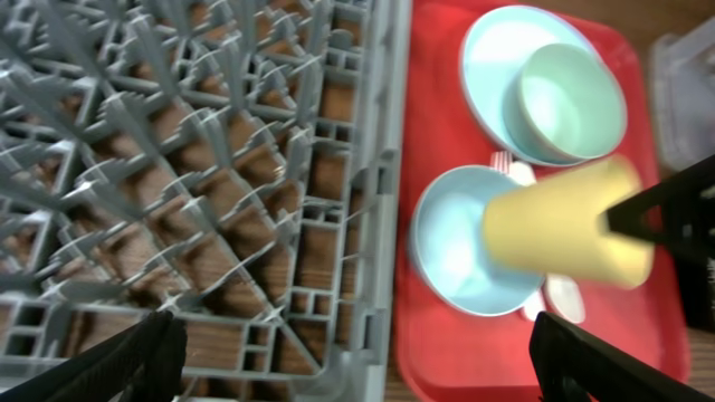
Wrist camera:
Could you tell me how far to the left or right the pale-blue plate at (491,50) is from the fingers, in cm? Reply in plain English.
The side-to-side move that centers the gripper on the pale-blue plate at (491,50) is 14.3 centimeters right.
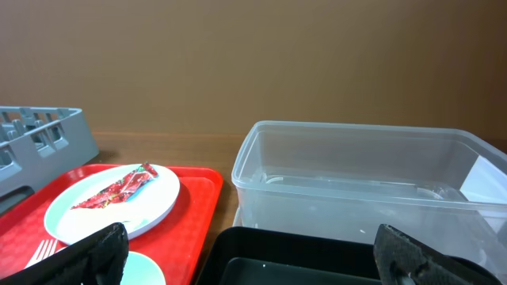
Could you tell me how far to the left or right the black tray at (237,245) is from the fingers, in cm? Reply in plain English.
The side-to-side move that centers the gripper on the black tray at (237,245) is 1.7 centimeters left.
